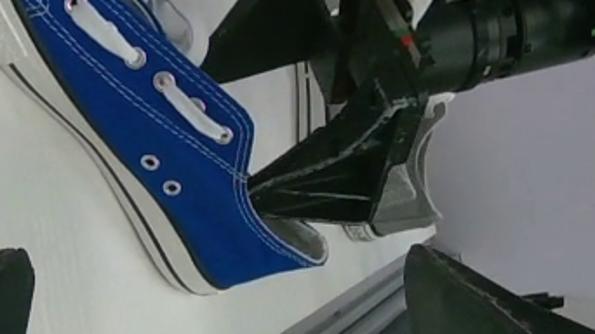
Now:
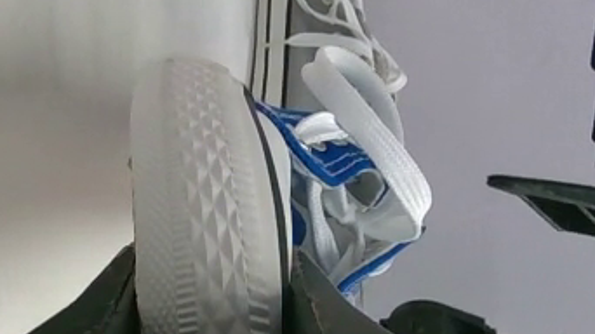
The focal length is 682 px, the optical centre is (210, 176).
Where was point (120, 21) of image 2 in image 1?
hidden
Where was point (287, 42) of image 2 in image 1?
hidden
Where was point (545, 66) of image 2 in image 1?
out of view
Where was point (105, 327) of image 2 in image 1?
on the gripper
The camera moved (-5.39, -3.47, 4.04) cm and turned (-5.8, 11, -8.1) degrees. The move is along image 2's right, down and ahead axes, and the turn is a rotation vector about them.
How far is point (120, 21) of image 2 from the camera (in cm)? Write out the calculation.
Same point in image 1: hidden, so can't triangulate
Depth ~ 32.7 cm
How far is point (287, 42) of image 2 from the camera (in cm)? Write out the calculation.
Same point in image 1: hidden, so can't triangulate
Depth ~ 49.1 cm
